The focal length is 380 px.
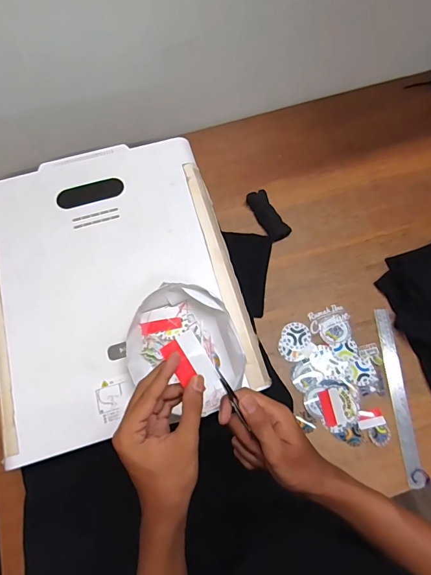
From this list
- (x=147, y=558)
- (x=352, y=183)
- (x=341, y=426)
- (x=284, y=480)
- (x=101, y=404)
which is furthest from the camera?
(x=352, y=183)

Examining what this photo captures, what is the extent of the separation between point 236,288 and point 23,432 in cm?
38.9

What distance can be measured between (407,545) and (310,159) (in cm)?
80.9

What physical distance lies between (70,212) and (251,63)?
0.64 meters

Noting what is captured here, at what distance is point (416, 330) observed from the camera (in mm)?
736

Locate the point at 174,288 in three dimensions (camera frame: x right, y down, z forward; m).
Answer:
(-0.063, 0.001, 0.592)

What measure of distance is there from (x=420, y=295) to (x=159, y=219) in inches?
20.05

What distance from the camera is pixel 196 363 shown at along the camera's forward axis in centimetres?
58.7

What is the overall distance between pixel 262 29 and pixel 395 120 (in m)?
0.40

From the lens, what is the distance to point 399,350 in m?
0.76

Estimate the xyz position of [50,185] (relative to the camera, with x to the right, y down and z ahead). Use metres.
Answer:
(-0.307, -0.190, 0.714)

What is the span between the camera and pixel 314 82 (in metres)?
0.97

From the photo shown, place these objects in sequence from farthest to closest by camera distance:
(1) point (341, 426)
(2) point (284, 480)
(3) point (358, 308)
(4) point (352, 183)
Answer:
(4) point (352, 183), (3) point (358, 308), (1) point (341, 426), (2) point (284, 480)

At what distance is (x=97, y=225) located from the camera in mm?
682

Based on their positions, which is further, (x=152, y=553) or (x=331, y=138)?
(x=331, y=138)

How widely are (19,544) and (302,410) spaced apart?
0.53 metres

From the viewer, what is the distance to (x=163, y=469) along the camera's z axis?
35.8 cm

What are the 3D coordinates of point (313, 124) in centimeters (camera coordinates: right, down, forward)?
(25.5, -42.3, 98.6)

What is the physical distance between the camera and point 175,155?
72.2cm

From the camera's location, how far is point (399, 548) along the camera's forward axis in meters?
0.37

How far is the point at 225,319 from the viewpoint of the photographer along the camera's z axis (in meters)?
0.57

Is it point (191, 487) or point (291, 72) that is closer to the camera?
point (191, 487)

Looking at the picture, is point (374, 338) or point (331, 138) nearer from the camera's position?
point (374, 338)
